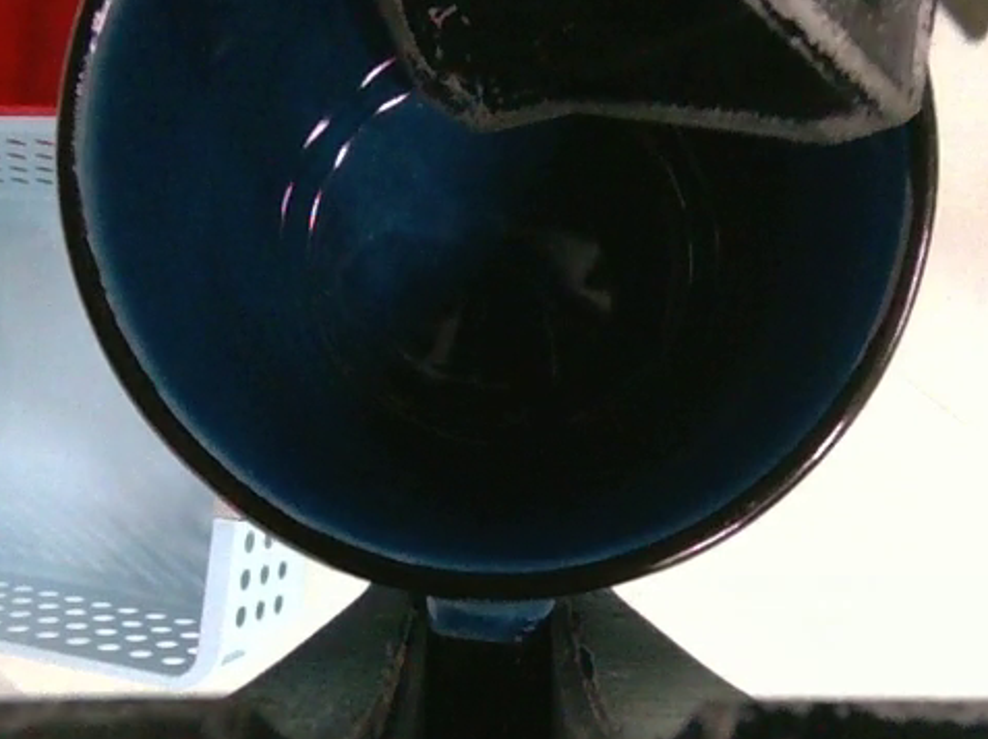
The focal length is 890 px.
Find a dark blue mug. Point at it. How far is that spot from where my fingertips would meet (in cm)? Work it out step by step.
Where the fingertips would meet: at (500, 542), depth ≈ 14.9 cm
Dark blue mug: at (506, 348), depth ≈ 16.2 cm
Forward = object depth − fingertip depth = 16.2 − 14.9 = 1.3 cm
Right of the fingertips ≈ 0.1 cm
Down from the fingertips ≈ -3.3 cm
Total distance = √(forward² + right² + down²) = √(1.3² + 0.1² + (-3.3)²) = 3.5 cm
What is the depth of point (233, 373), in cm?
11.0
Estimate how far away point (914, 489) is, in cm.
33.7
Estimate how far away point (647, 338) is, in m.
0.159
